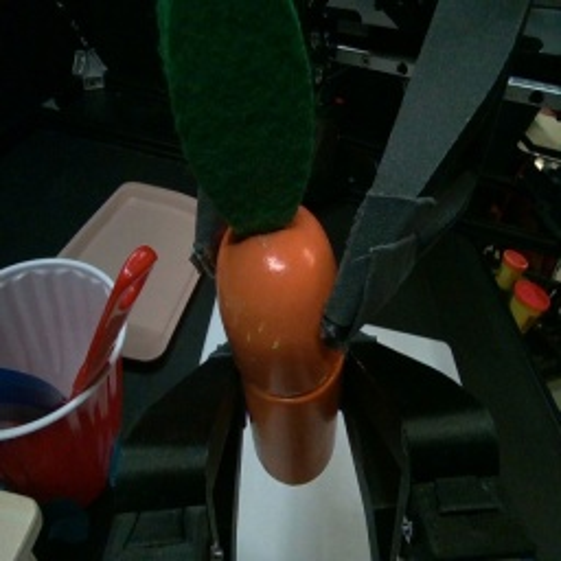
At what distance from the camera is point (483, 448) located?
7.2cm

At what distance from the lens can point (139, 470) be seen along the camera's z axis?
0.070 meters

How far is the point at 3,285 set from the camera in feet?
0.675

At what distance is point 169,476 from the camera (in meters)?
0.069

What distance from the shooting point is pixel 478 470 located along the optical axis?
72 millimetres

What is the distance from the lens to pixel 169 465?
2.75 inches

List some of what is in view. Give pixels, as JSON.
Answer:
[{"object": "carrot", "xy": [281, 307]}, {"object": "red spoon", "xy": [123, 303]}]

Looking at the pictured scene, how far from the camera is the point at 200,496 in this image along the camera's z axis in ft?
0.229
